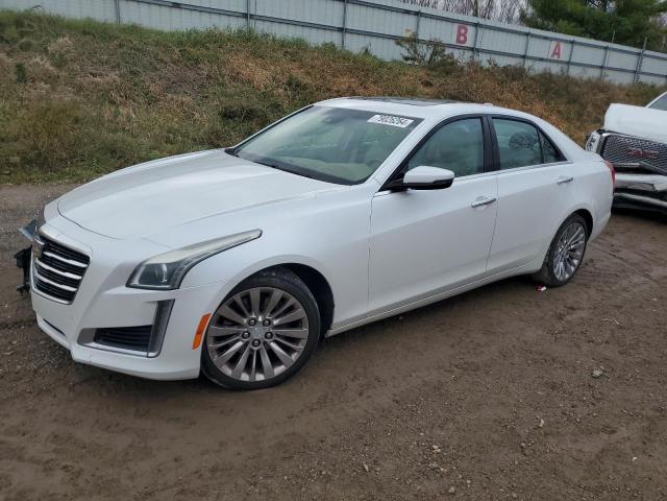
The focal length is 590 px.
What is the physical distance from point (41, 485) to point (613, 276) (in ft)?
17.2

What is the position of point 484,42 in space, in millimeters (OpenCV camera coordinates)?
(5375, -7421, 21156)

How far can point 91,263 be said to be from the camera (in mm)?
2945

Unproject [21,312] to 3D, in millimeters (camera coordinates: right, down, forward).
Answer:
(-2139, 425, 4062)

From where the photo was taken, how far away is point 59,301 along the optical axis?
3.08m

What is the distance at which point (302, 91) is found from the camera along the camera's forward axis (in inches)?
556

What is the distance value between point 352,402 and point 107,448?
130 centimetres

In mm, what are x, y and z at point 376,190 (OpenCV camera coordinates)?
(270, -374, 3701)

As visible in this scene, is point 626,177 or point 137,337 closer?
point 137,337

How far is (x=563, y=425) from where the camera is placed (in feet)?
10.7

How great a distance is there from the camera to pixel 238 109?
1153 centimetres

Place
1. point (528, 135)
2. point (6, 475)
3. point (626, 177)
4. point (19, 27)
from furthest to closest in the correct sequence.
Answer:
point (19, 27) → point (626, 177) → point (528, 135) → point (6, 475)

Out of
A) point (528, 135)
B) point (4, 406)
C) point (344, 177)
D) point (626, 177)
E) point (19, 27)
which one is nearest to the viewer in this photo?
point (4, 406)

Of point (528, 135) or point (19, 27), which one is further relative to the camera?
point (19, 27)

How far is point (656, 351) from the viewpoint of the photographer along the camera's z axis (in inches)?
168

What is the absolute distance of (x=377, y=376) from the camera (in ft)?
11.9

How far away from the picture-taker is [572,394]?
11.8ft

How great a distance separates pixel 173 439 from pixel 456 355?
1.95 meters

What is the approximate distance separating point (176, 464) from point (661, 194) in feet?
24.0

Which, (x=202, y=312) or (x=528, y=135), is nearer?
(x=202, y=312)

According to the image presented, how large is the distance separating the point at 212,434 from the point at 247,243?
3.21 feet

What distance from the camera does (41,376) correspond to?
11.0ft

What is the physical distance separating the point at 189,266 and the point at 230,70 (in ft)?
38.3
